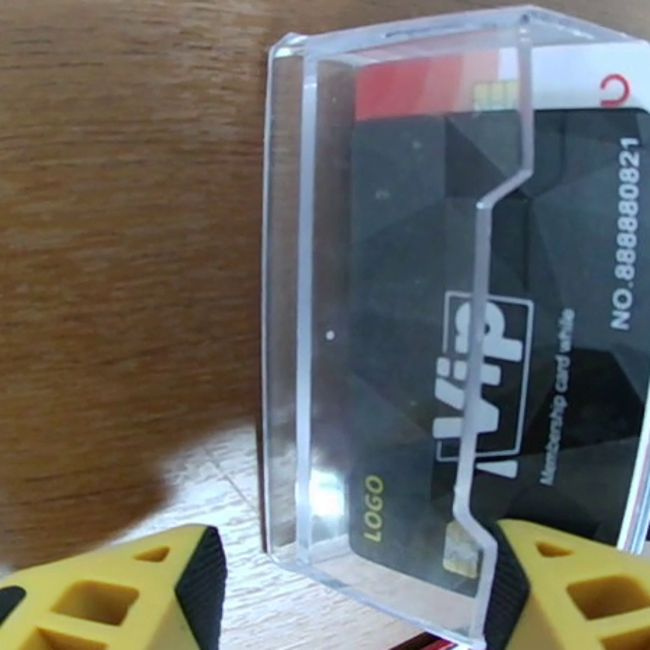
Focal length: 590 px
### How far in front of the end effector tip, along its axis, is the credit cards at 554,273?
0.8 cm

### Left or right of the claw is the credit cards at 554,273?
right

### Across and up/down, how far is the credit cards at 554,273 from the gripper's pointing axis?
2.3 cm to the right, then 4.7 cm up

